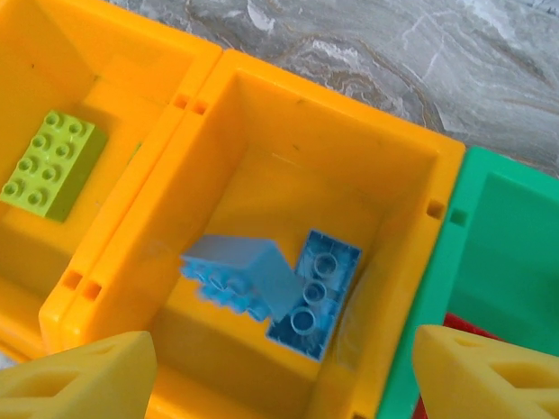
The blue brick at <231, 273> vs the point at <534, 65>: is the first one nearer the camera? Answer in JSON. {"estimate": true}
What's the camera's distance to the point at <114, 198>? Use inches. Answer in JSON. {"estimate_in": 5.8}
Next, the distance between the point at <534, 65> and the blue brick at <231, 273>. Use inches. Answer in JSON. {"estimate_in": 10.5}
Is it the case that the point at <67, 384> is closer to the camera than the point at <509, 88>? Answer in JSON. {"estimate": true}
Which object has the greater depth, the point at <400, 309> or the point at <294, 239>? Answer in JSON. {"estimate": "point at <294, 239>"}
Is the point at <226, 193> less than 15 in away from where the picture was taken? Answer in JSON. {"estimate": true}
